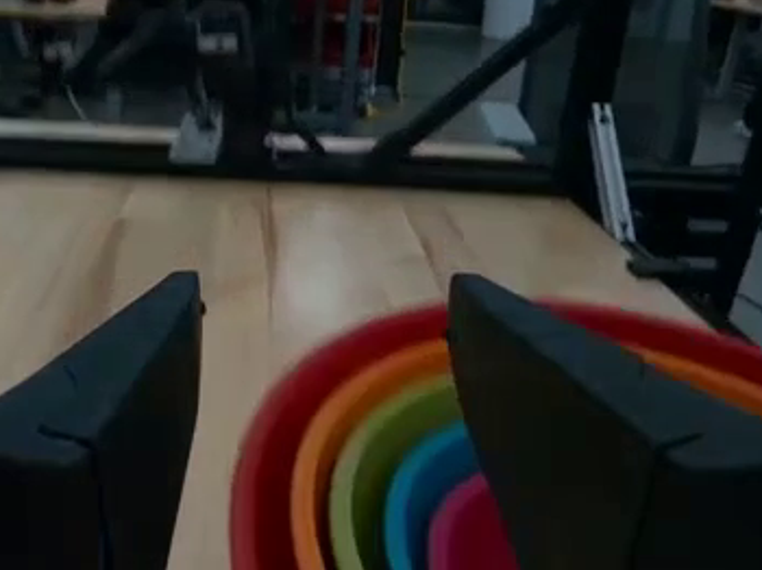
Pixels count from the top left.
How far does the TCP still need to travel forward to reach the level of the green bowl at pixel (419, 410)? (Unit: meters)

Roughly 0.143 meters ahead of the tips.

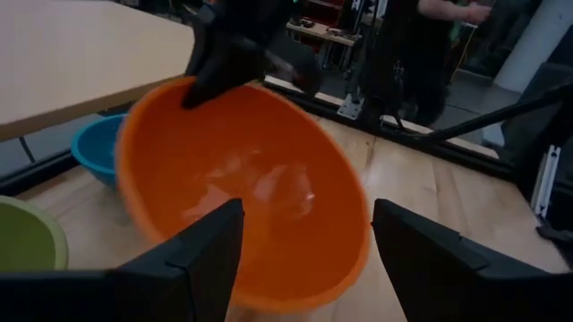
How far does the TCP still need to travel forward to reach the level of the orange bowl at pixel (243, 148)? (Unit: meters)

Roughly 0.200 meters ahead of the tips.

